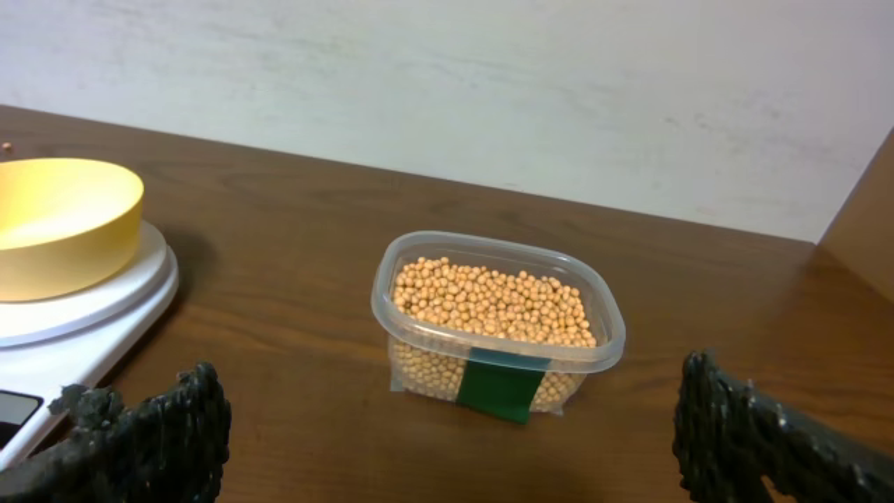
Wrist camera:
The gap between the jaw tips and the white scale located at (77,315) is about 27.8 cm.
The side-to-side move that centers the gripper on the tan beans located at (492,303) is 3.3 cm right.
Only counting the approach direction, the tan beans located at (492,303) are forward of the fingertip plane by 19.6 cm.
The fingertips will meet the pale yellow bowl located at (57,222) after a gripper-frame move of 27.0 cm left, 4.2 cm down and 21.9 cm forward.
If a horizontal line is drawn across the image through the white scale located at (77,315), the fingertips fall below it.
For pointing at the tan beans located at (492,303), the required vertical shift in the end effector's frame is down.
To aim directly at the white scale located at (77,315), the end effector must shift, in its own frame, down.
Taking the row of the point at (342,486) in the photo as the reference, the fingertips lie above it.
